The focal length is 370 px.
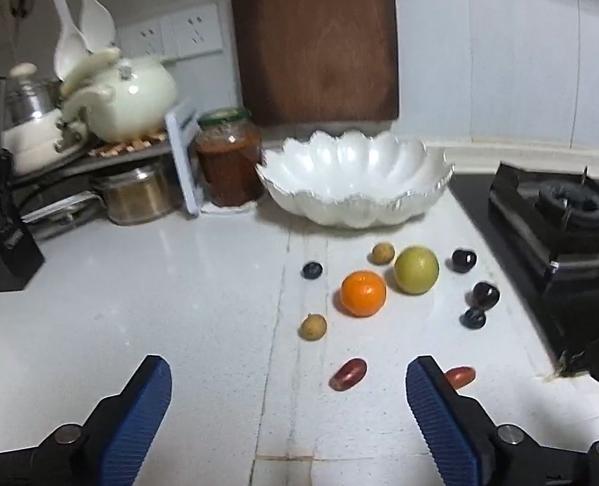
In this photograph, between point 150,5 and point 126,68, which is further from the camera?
point 150,5

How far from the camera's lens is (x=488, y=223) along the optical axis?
46.9cm

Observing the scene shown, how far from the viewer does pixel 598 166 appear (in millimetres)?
616

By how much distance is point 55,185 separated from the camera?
0.655 metres

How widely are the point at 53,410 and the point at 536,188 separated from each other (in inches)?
27.13

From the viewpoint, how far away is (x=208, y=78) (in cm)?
61.0

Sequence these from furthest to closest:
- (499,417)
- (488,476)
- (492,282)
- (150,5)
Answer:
(150,5), (492,282), (499,417), (488,476)

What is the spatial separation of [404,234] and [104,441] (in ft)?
1.454

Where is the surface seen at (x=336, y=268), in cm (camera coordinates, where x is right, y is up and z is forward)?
(4.2, -2.9, 41.8)

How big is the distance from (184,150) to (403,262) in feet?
1.106

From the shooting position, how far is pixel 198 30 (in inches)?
21.96

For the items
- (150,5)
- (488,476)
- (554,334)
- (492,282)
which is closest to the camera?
(488,476)

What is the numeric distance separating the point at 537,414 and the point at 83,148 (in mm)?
699

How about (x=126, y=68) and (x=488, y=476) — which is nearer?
(x=488, y=476)

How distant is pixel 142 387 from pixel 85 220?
0.647 meters

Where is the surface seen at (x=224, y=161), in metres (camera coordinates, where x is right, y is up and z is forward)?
(-0.109, 0.121, 0.526)

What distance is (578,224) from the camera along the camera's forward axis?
384 millimetres

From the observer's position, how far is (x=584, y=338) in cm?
27.1

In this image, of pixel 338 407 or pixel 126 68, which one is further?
pixel 126 68

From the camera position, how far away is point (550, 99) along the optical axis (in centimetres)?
57.7

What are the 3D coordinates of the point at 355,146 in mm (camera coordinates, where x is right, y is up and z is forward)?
(99, 173, 639)

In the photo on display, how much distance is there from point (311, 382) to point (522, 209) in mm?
356

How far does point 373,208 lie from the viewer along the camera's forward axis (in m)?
0.419
